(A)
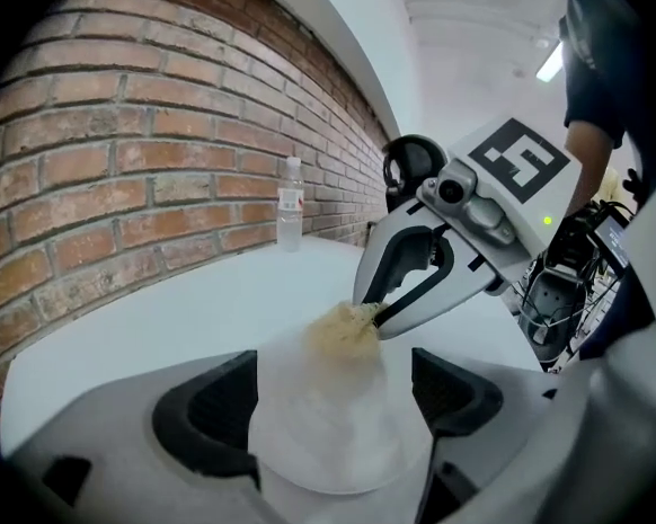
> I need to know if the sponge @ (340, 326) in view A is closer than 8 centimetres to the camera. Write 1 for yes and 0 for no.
0
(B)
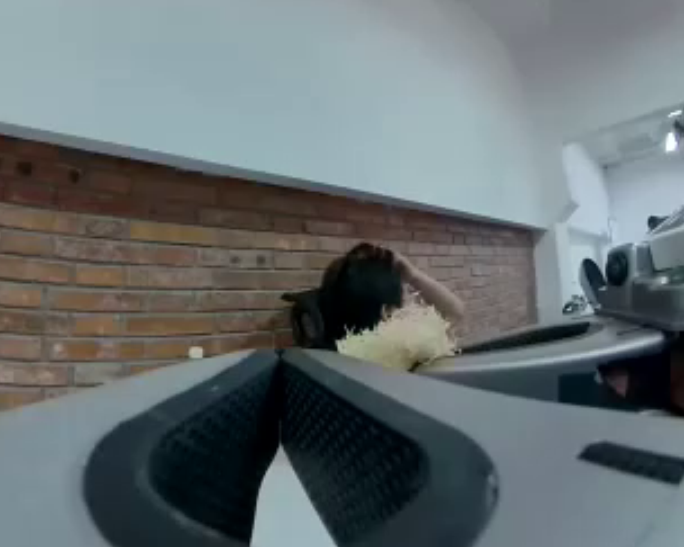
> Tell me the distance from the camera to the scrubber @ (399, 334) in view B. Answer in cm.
15.5 centimetres
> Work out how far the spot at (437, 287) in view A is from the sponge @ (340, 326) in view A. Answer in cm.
8.0 centimetres
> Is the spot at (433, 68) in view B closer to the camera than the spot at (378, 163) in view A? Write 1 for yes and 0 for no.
0
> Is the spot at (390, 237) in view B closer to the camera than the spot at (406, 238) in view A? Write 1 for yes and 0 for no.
0
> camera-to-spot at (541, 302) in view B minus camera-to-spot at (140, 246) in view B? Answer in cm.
184.8 centimetres
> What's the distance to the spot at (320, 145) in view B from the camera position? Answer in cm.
98.1 centimetres
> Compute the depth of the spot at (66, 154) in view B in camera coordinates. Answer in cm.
61.2 centimetres
